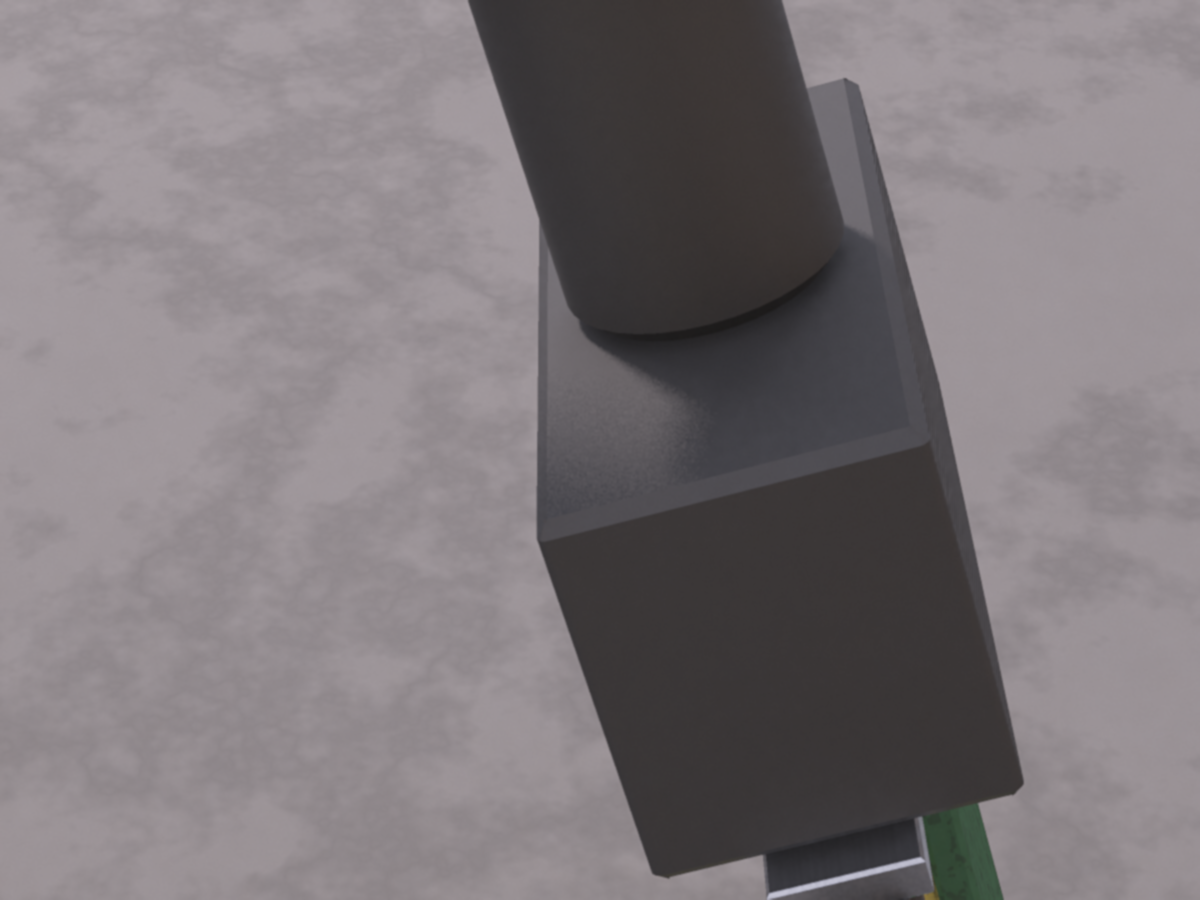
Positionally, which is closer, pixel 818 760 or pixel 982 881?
pixel 818 760

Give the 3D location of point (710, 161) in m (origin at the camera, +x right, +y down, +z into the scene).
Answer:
(0.015, -0.038, 0.453)

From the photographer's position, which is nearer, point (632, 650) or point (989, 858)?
point (632, 650)

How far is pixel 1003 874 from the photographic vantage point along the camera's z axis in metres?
0.710

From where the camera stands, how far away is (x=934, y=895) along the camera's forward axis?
50.6cm

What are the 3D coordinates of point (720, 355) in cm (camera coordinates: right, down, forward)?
(1.6, -1.3, 46.2)

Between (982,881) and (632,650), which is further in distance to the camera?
(982,881)

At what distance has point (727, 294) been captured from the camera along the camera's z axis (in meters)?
0.462

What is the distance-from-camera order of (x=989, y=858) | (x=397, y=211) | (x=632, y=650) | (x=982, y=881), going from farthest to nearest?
(x=397, y=211), (x=989, y=858), (x=982, y=881), (x=632, y=650)

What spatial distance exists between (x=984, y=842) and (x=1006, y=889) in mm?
148

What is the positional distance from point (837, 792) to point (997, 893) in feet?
0.382

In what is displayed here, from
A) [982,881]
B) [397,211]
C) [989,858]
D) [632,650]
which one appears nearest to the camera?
[632,650]

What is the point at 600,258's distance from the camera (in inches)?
18.24

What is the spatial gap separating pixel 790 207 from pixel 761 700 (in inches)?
2.66

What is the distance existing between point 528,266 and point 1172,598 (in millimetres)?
194

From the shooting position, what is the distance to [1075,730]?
0.744 m

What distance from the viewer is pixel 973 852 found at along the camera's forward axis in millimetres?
518

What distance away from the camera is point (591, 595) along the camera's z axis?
1.443 ft

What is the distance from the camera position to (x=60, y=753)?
2.411 ft

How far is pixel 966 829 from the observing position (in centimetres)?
51.5

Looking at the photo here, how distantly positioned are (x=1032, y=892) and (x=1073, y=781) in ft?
0.114

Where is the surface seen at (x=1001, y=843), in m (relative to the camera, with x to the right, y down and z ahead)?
(0.085, 0.083, 0.717)

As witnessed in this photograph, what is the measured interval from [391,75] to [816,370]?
1.660ft
